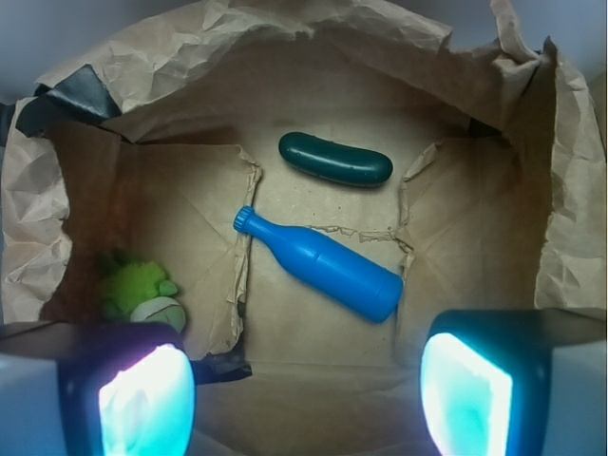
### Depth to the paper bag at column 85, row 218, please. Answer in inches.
7 inches

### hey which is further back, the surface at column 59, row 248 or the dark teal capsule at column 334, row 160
The dark teal capsule at column 334, row 160

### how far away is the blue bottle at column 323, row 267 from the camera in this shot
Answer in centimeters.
18 centimeters

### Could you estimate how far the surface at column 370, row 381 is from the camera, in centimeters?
20 centimeters

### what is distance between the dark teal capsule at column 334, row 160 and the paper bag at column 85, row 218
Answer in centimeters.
16 centimeters

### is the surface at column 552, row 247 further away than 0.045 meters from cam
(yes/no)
Yes

